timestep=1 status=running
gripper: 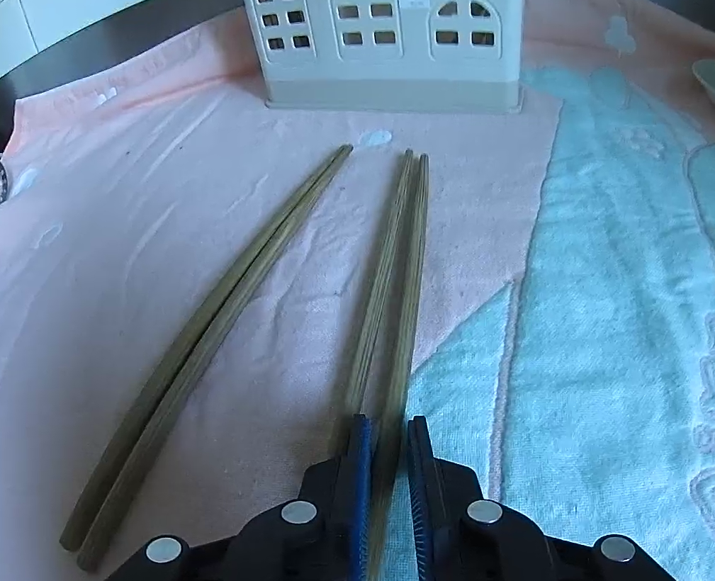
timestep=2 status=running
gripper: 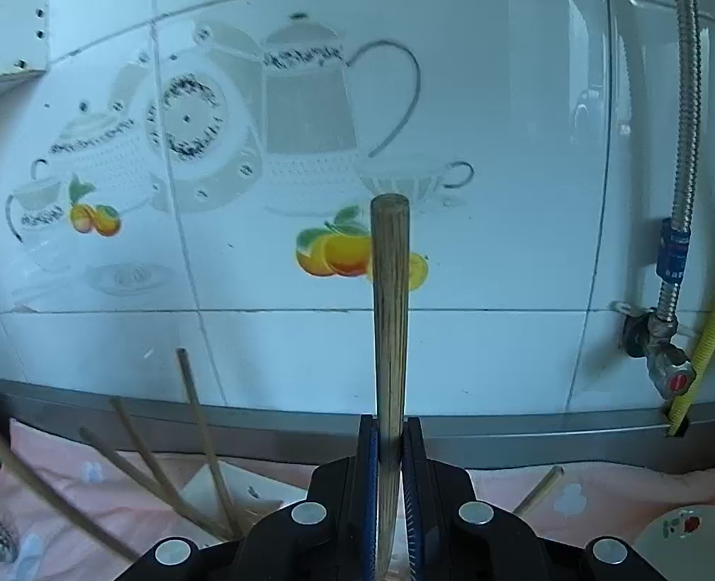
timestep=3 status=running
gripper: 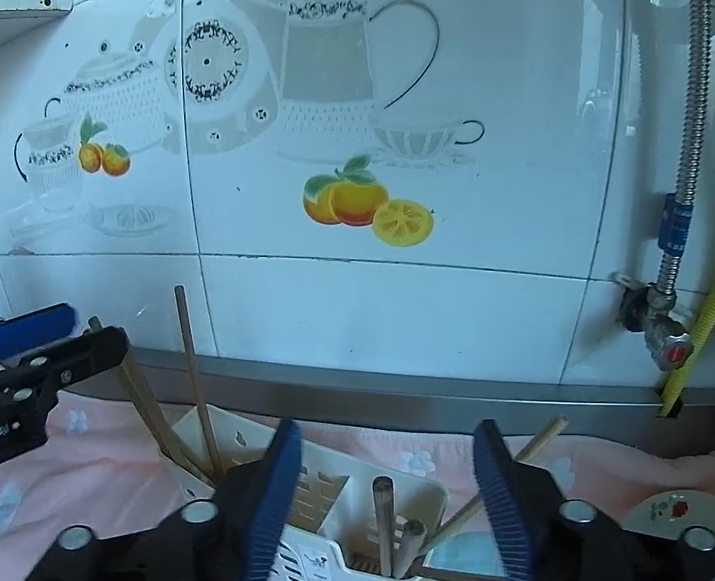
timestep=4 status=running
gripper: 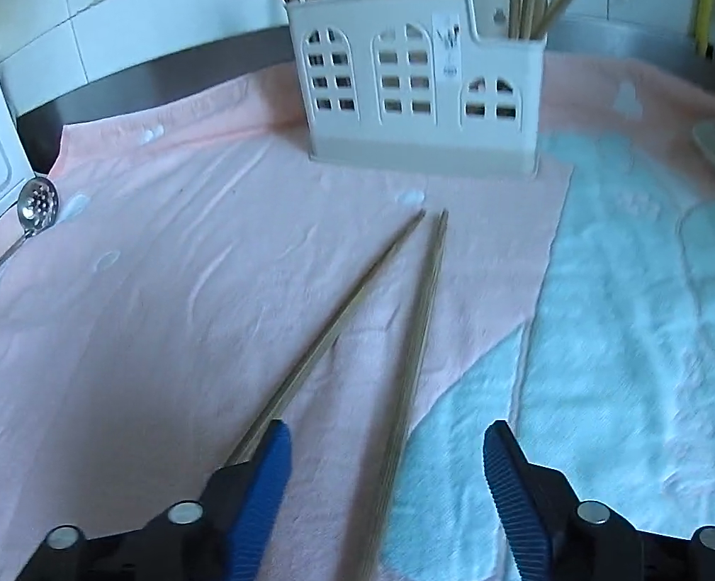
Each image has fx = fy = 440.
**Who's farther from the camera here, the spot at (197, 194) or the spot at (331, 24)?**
the spot at (197, 194)

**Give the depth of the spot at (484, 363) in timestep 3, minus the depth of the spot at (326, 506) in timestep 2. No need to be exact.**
29cm

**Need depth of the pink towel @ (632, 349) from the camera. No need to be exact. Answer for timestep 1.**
approximately 13cm

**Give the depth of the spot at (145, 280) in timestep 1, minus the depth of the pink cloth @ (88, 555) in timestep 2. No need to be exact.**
-15cm

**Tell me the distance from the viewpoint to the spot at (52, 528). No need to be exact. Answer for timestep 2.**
approximately 37cm

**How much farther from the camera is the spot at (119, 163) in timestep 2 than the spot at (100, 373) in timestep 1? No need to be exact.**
16cm

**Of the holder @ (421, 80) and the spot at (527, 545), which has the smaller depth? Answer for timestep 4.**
the spot at (527, 545)

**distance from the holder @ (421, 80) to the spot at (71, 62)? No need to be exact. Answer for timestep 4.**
approximately 51cm

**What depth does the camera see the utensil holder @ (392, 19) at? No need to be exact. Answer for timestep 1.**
approximately 23cm

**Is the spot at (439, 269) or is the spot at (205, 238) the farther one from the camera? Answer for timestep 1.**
the spot at (205, 238)

